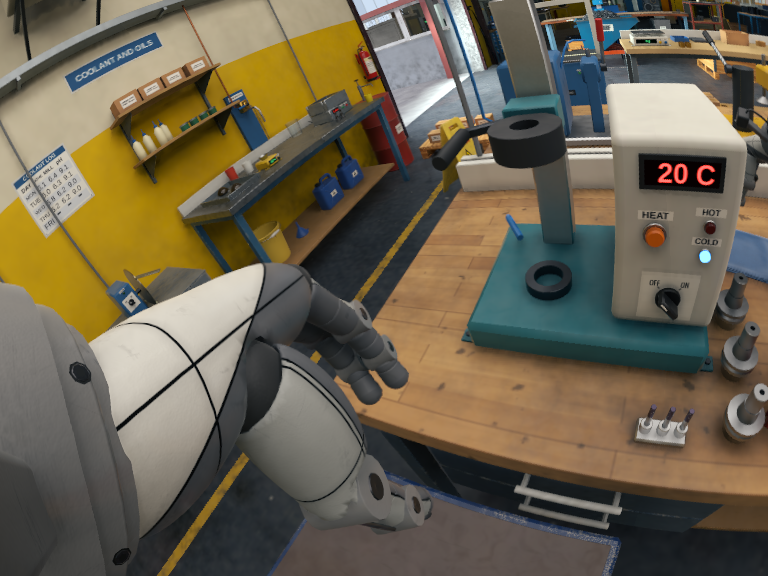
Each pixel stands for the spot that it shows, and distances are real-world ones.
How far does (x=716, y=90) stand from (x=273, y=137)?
5564 mm

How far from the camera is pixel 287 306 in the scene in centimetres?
10.8

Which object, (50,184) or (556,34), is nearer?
(50,184)

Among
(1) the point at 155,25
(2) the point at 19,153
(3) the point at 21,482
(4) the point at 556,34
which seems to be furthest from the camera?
(4) the point at 556,34

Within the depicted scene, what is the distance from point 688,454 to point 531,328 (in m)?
0.303

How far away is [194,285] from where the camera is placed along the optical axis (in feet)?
6.054

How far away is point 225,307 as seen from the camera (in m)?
0.083

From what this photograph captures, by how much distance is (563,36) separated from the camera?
912.1cm

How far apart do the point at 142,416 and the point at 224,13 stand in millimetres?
3586

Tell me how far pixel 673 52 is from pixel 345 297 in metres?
3.248

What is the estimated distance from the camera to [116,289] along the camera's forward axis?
1.684 m

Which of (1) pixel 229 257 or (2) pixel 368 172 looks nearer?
(1) pixel 229 257

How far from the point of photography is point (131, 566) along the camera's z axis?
1266 millimetres

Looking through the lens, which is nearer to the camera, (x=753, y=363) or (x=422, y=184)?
(x=753, y=363)

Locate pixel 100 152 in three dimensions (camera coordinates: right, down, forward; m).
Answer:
(-1.899, -0.908, 1.814)

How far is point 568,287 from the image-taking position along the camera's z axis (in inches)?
20.90

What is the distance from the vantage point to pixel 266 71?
9.251 ft

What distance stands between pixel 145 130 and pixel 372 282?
6.540 feet

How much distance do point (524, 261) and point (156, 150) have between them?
2296 mm

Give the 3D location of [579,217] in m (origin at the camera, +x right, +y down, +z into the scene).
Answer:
(0.455, -0.164, 0.758)

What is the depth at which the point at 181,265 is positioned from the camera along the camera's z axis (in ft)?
8.002

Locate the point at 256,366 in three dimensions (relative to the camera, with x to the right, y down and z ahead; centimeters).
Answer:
(-3.0, 1.8, 8.0)

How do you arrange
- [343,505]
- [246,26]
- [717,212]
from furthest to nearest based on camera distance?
[246,26], [717,212], [343,505]
